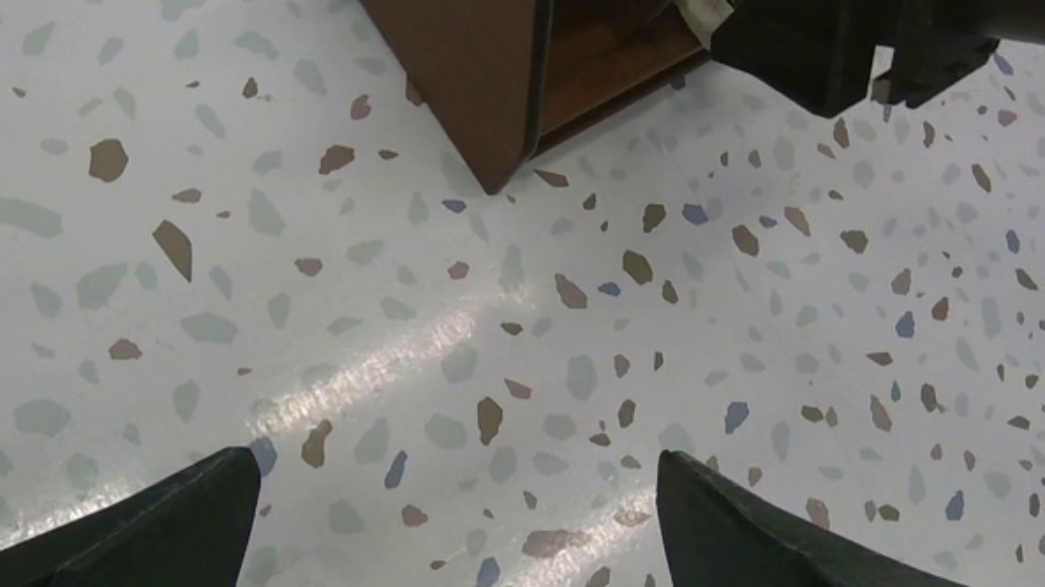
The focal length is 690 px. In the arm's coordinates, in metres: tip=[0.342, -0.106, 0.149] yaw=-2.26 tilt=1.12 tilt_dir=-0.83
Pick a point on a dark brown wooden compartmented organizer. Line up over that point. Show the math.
Dark brown wooden compartmented organizer: pixel (529, 29)
Where the gripper would land: (371, 497)
Offset right in the image ≈ 0.036 m
Offset up in the image ≈ 0.156 m
Image right, in the arm's axes = (cos(yaw), sin(yaw)) = (cos(-2.26), sin(-2.26)) = (-0.636, -0.772)
Image up, in the arm's axes = (-sin(yaw), cos(yaw)) = (0.772, -0.636)
Move = offset right * image right + offset up * image up = 0.036 * (-0.636, -0.772) + 0.156 * (0.772, -0.636) = (0.098, -0.127) m
New position = tip + move = (0.342, -0.106) + (0.098, -0.127) = (0.440, -0.233) m
Distance to move = sqrt(0.098^2 + (-0.127)^2) = 0.160 m
Lined up to begin with (within 0.02 m)? 0.160 >= 0.02, so no
